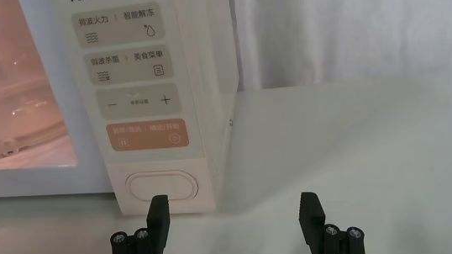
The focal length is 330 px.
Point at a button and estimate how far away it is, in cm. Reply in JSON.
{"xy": [179, 184], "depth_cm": 25.1}
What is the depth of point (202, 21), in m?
0.255
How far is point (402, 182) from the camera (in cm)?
28.2
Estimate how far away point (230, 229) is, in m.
0.261
